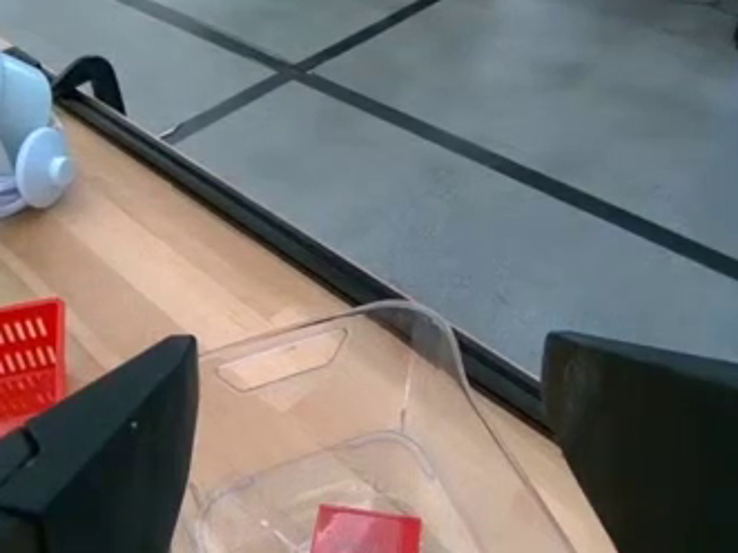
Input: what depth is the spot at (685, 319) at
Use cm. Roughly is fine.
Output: 171 centimeters.
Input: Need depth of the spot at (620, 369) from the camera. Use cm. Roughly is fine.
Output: 9 centimeters.
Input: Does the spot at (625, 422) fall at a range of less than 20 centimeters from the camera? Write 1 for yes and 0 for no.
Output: 1
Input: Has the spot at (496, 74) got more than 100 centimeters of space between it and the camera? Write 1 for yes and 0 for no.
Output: 1
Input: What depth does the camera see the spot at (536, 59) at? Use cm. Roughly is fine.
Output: 258 centimeters.
